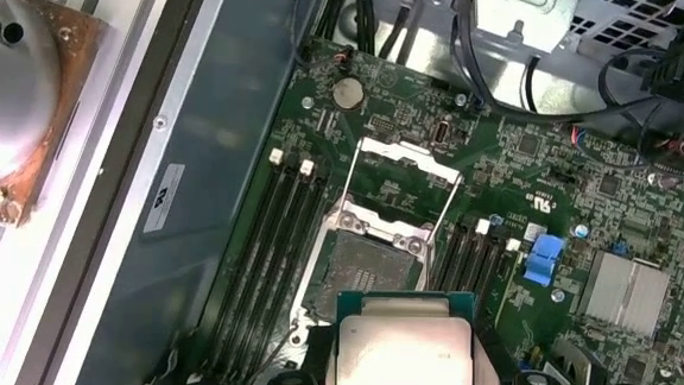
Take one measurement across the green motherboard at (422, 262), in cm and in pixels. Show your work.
Physical span ≈ 29.7 cm
Opposite edges: (245, 200), (683, 355)
Span in pixels = √((683 − 245)² + (355 − 200)²) = 465 px
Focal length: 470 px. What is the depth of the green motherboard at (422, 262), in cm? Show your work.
Depth = focal length × physical span / span in pixels = 470 × 29.7 / 465 = 30.0 cm
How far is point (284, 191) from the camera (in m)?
0.305
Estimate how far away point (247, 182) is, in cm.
30.4
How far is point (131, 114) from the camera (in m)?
0.159
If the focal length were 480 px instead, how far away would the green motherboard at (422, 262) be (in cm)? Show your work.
Depth = focal length × physical span / span in pixels = 480 × 29.7 / 465 = 30.7 cm
